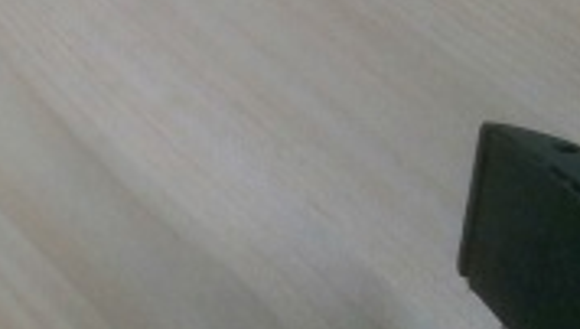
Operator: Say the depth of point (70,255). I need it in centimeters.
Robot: 13
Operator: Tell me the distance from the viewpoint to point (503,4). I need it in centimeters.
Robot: 16
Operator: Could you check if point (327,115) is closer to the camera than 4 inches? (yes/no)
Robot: No.
